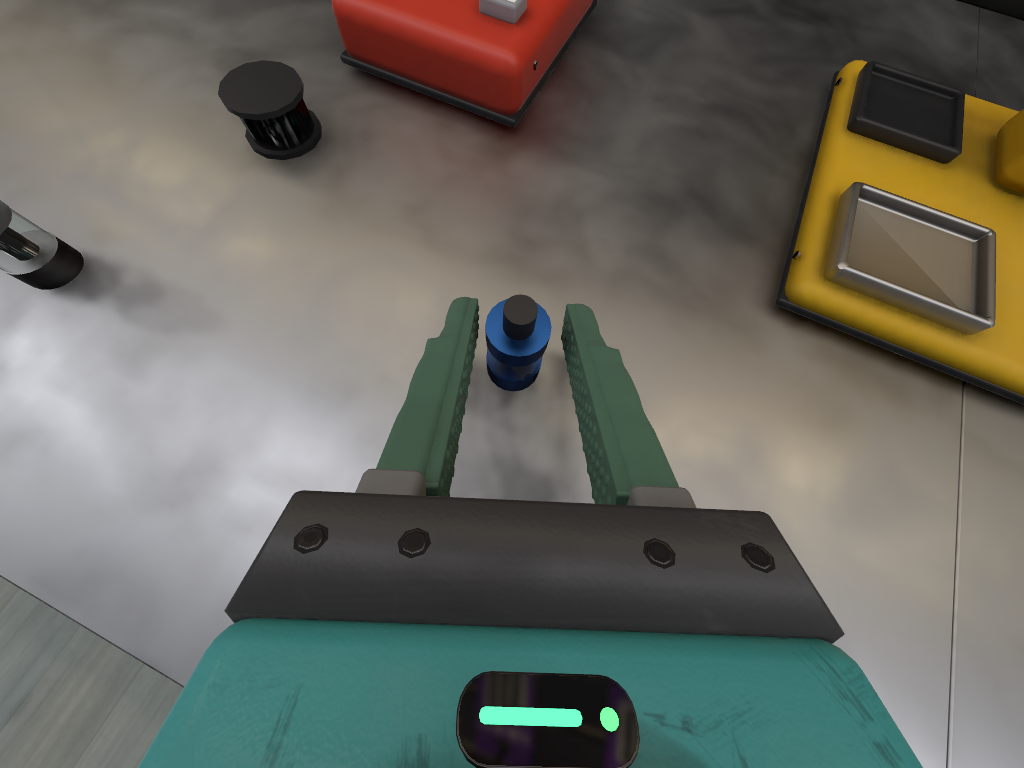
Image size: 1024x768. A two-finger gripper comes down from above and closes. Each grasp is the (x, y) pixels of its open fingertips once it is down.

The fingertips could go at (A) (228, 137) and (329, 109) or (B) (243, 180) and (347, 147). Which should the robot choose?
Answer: A

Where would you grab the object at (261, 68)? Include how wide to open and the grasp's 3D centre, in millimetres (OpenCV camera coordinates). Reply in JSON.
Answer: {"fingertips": [[223, 141], [333, 106]], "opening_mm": 63, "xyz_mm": [-133, -149, 217]}

